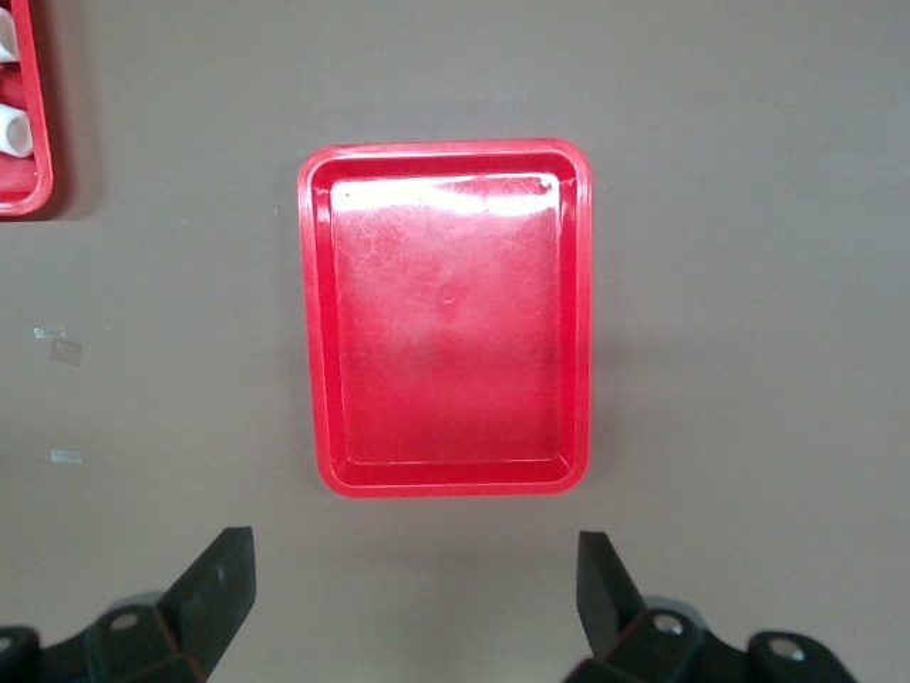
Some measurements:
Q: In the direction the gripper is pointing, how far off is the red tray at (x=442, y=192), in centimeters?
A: 37.7 centimeters.
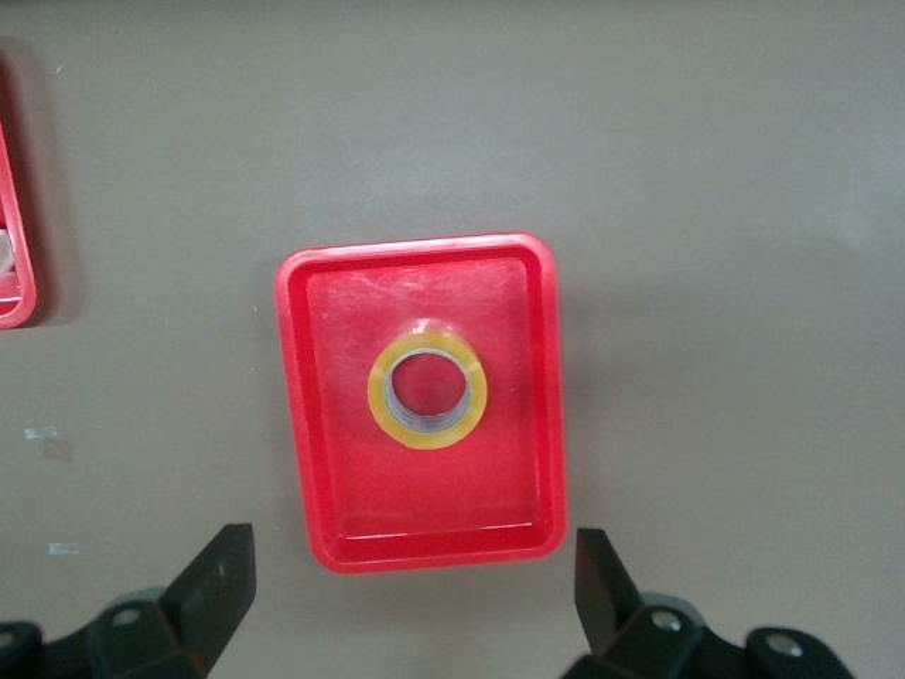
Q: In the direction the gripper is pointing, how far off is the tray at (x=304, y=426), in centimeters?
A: 36.9 centimeters.
